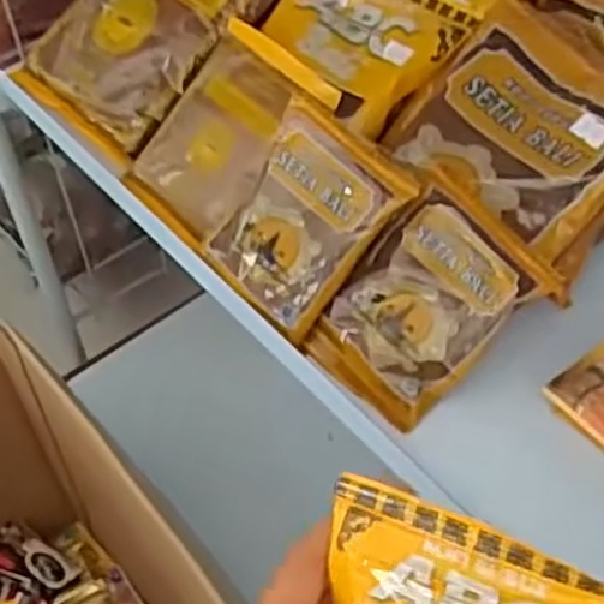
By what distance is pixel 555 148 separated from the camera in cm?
50.7

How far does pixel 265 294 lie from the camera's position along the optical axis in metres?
0.516

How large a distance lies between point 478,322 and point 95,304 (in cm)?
60.2

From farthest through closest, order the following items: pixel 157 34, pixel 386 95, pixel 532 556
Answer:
pixel 157 34, pixel 386 95, pixel 532 556

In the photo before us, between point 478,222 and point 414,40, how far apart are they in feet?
0.432

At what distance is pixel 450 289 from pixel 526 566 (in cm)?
24.6

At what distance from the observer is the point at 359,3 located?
23.01 inches

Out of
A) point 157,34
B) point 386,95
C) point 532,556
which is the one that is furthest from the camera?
point 157,34

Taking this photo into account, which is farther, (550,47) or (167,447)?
(167,447)

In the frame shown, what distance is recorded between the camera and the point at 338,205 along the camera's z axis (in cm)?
49.2

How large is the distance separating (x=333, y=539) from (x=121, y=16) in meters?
0.442

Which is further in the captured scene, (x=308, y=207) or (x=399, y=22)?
(x=399, y=22)

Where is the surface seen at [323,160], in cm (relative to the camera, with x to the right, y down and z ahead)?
(1.1, -7.6, 50.1)

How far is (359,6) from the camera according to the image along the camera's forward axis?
58.3 cm

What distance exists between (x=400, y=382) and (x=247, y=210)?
13.0 cm

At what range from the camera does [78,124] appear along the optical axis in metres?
0.618

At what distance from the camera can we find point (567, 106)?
0.516 m

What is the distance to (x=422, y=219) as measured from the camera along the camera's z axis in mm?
499

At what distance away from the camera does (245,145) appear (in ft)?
1.807

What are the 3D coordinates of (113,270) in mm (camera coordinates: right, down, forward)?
(-209, -34, 1003)

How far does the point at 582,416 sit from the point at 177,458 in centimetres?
63.2

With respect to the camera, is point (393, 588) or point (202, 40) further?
point (202, 40)

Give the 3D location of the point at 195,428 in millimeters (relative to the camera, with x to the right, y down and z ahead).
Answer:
(-123, 145, 1036)
